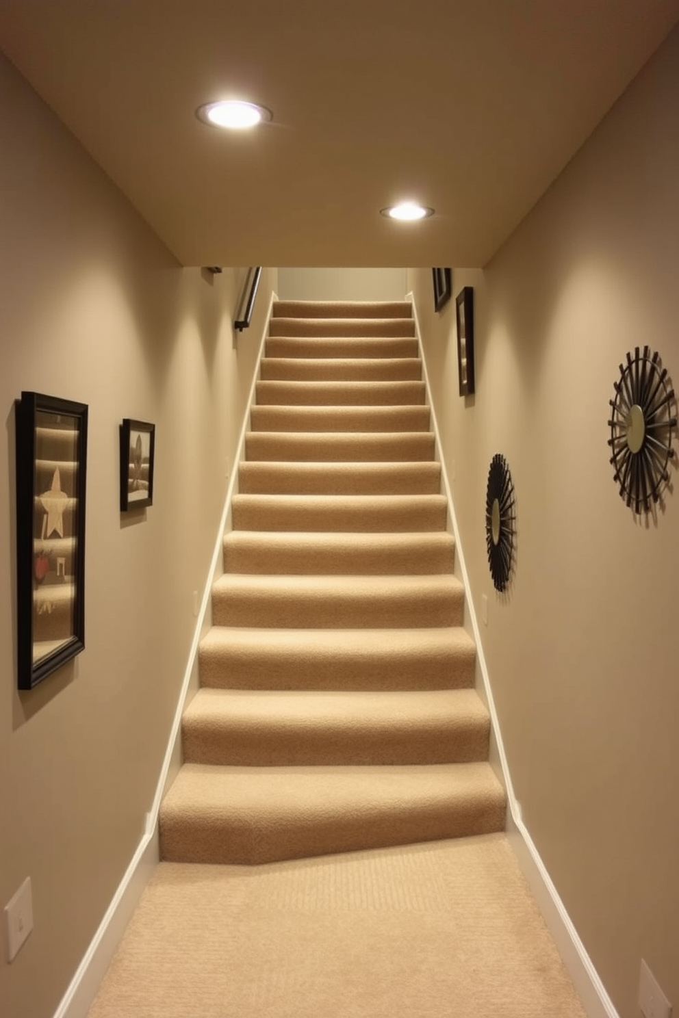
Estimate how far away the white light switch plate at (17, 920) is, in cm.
151.9
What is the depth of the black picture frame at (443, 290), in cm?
420.3
